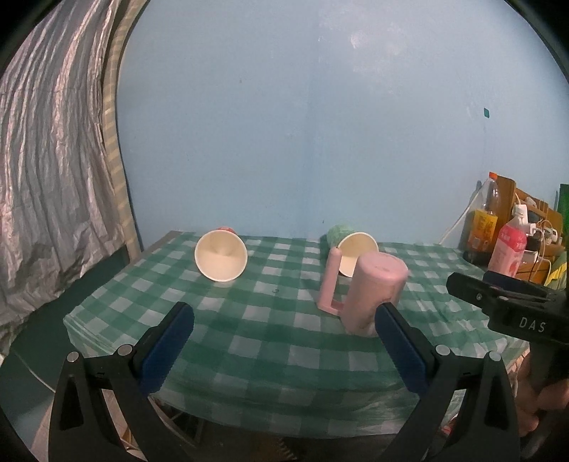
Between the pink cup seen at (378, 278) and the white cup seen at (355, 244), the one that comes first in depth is the pink cup.
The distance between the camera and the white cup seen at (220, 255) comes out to 38.5 centimetres.
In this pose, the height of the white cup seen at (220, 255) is 7.7 centimetres.
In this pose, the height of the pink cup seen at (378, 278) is 9.6 centimetres.
